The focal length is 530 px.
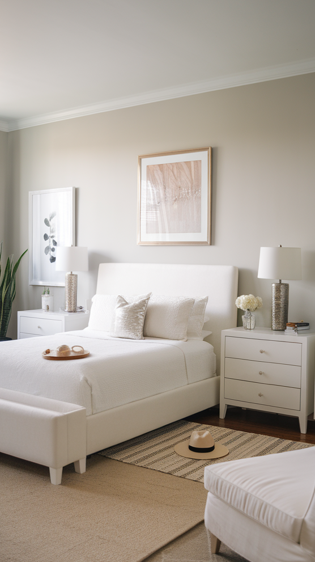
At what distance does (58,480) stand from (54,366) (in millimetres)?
668

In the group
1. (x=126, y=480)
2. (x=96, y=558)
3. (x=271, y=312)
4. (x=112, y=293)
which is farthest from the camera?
(x=112, y=293)

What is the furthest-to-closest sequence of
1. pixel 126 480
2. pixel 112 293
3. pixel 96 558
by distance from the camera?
1. pixel 112 293
2. pixel 126 480
3. pixel 96 558

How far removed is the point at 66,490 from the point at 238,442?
4.13ft

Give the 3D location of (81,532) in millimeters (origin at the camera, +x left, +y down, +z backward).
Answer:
(328, 1082, -2239)

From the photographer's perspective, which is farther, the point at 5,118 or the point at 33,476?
the point at 5,118

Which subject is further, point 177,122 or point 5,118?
point 5,118

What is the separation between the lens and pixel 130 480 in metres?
2.83

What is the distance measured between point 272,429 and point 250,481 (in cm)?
204

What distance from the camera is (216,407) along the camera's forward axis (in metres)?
4.39

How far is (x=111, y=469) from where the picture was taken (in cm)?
298

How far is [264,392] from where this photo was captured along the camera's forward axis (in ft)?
12.7

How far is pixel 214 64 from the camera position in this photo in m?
4.18

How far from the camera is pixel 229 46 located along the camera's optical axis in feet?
12.5

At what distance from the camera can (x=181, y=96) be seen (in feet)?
15.6

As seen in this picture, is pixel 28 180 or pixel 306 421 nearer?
pixel 306 421

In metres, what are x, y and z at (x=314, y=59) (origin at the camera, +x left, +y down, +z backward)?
(-1.16, -1.64, -4.01)

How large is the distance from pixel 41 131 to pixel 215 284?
281cm

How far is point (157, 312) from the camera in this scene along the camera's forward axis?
4.23 metres

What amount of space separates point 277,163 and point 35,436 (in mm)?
2799

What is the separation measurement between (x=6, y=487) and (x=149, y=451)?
92cm

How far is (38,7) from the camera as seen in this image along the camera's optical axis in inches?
128

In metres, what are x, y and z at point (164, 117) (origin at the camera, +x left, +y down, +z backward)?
(-0.06, -1.49, -4.90)
